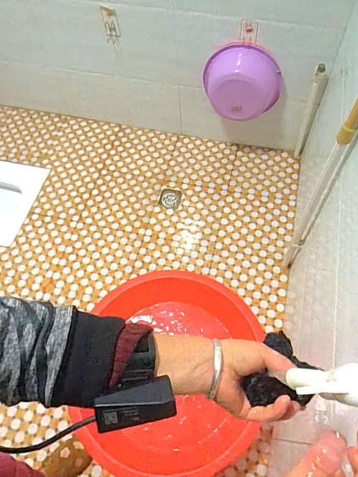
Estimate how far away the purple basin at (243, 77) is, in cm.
131.9
